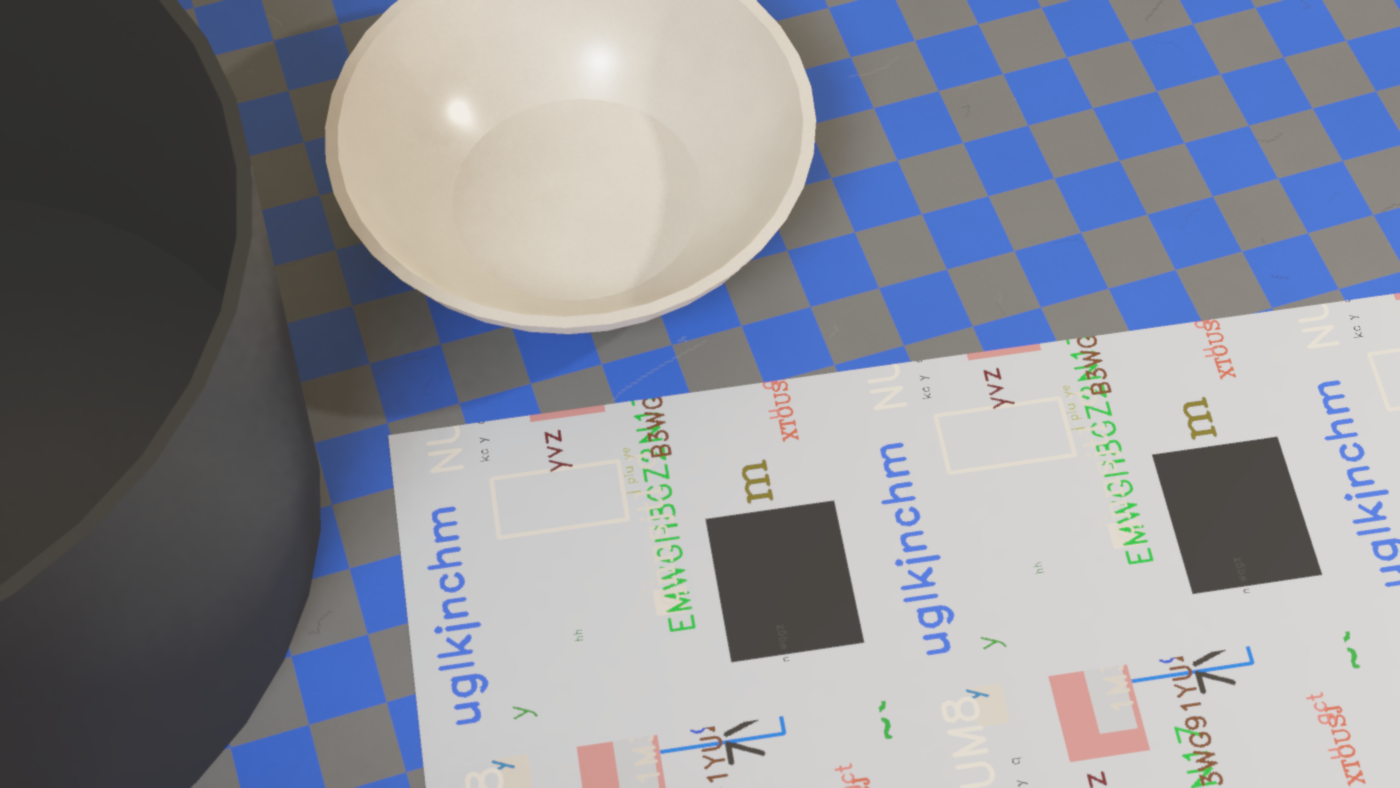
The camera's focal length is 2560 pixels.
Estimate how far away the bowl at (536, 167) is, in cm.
60.0
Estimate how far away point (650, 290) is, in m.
0.61
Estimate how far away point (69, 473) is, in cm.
59.3
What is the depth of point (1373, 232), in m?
0.63
